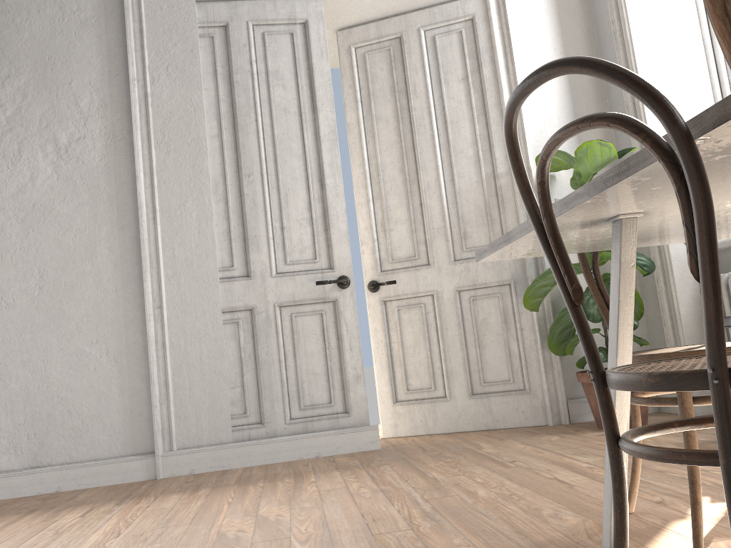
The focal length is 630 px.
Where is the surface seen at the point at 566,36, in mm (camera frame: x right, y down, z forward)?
(1324, -1604, 4170)

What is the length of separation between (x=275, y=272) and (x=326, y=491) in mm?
1527

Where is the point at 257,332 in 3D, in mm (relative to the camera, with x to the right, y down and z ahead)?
(-628, 306, 3674)

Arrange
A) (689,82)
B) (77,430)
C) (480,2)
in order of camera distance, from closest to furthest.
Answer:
1. (77,430)
2. (689,82)
3. (480,2)

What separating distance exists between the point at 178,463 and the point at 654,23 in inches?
150

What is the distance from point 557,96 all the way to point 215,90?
2.17m

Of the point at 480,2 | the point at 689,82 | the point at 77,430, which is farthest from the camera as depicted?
the point at 480,2

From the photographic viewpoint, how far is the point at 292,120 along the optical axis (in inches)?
154

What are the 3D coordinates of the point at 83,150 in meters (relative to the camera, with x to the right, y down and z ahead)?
(-1.64, -0.75, 3.68)

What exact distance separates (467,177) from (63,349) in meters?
2.63

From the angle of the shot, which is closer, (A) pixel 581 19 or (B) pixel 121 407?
(B) pixel 121 407

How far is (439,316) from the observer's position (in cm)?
404

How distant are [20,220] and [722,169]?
11.8ft

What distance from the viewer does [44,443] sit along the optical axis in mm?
3439

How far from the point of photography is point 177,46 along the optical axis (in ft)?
12.6

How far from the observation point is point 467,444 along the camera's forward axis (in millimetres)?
3441

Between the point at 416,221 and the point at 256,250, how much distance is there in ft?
3.57

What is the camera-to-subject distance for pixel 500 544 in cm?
165

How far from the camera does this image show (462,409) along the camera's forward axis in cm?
395

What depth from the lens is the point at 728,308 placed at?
3.35m

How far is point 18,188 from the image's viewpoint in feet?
11.8

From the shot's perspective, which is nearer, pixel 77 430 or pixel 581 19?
pixel 77 430
